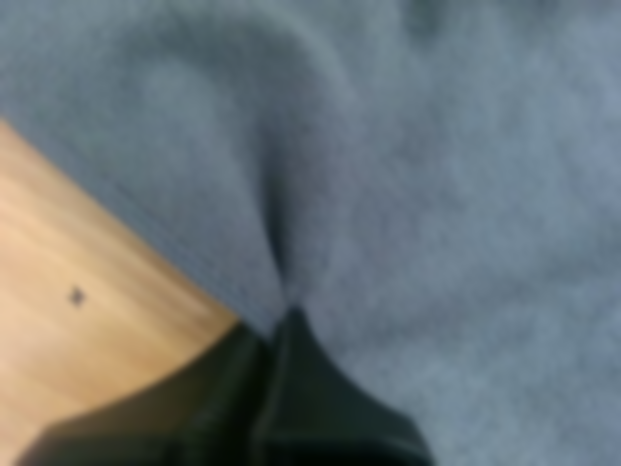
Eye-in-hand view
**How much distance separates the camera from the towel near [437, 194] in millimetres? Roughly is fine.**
~133 mm

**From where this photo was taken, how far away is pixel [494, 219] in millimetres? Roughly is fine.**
~140 mm

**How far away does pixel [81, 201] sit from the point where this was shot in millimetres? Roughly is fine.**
~106 mm

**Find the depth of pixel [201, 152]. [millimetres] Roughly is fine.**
~113 mm

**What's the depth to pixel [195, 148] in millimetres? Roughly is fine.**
~113 mm

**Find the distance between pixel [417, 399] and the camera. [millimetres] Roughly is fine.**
~127 mm

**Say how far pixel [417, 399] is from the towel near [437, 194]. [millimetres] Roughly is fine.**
~70 mm

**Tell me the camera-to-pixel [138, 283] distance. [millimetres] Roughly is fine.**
~109 mm

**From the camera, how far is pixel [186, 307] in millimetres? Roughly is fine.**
~112 mm

